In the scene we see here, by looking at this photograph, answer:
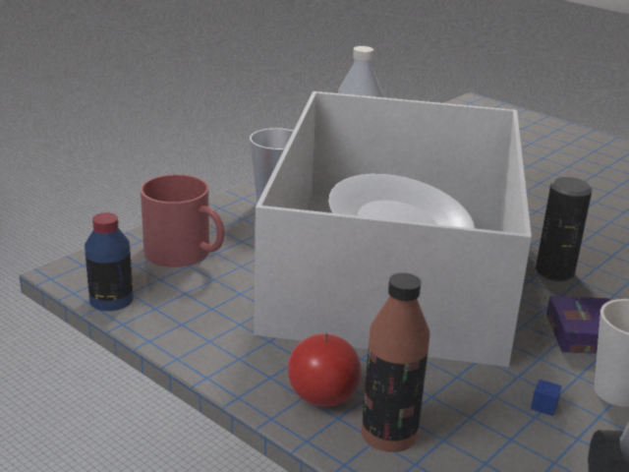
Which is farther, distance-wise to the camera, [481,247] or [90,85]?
[90,85]

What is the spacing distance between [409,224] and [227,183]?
2.08m

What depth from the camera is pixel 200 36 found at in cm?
452.3

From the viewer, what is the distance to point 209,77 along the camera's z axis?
3.97m

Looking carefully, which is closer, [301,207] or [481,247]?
[481,247]

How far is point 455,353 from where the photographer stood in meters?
1.04

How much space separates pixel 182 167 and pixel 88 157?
337 millimetres

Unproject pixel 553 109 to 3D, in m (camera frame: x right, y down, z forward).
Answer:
(1.006, -0.531, 3.781)

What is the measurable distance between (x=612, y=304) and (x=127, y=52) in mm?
3599

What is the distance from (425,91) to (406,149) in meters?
2.63

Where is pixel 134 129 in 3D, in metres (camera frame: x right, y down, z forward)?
(-0.681, -0.403, 3.395)

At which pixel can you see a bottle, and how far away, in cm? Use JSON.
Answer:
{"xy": [396, 368], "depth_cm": 85.2}

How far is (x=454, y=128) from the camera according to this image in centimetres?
132.8

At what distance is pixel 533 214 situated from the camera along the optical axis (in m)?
1.39

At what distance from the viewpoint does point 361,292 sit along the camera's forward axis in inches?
40.24

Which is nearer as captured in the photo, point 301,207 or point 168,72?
point 301,207

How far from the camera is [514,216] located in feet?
3.64

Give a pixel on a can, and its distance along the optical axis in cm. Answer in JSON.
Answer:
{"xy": [563, 228], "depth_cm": 117.3}

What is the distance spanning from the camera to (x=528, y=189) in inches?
57.99
